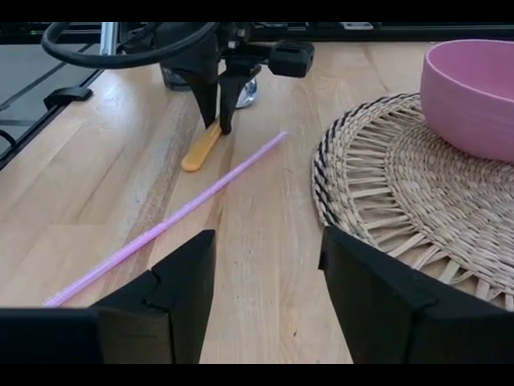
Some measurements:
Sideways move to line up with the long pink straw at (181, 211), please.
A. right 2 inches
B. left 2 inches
B.
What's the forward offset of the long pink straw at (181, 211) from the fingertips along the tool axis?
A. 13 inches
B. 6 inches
B.
